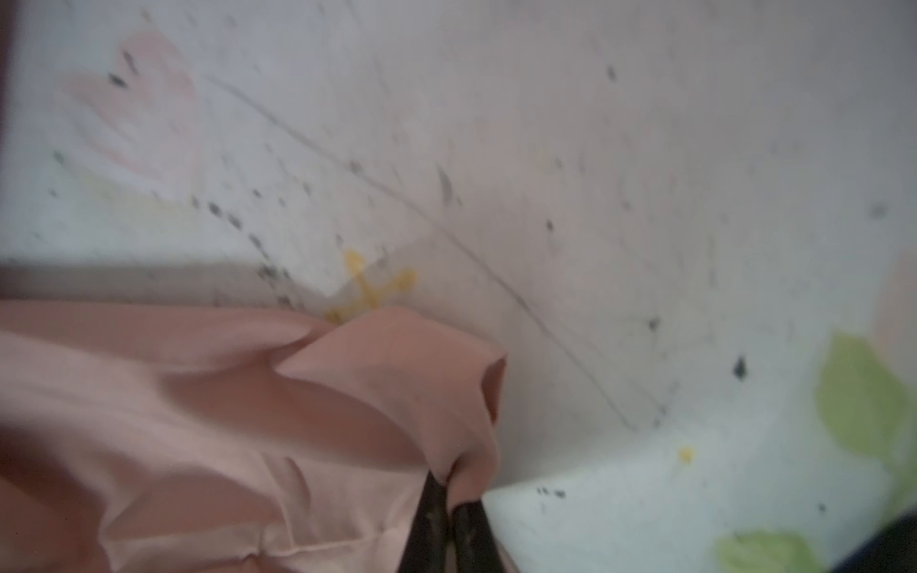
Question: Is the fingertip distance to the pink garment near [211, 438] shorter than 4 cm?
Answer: no

